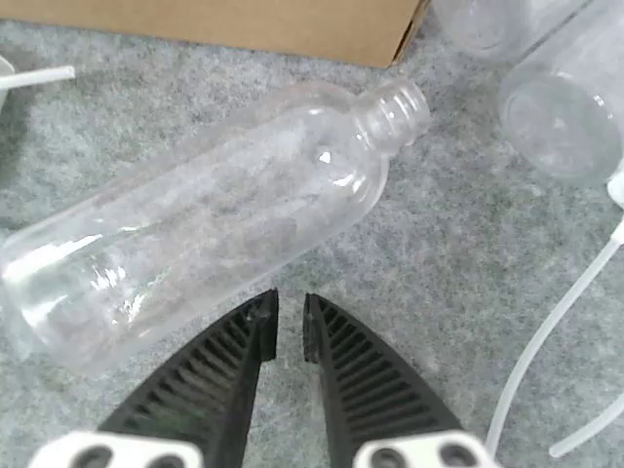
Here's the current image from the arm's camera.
**Question:** the depth at point (295, 334)?
**Answer:** Around 13.9 cm.

**Question:** Estimate the true distance between point (69, 78) and point (191, 153).
**Answer:** Around 4.8 cm.

**Question:** For point (69, 78) and point (403, 135), whose distance to the camera is larger?
**Answer:** Point (69, 78).

**Question:** From the camera, how far is point (297, 19)?
**Answer:** Around 13.1 cm.

**Question:** From this vantage point, how far off is point (258, 445)?
**Answer:** Around 13.5 cm.

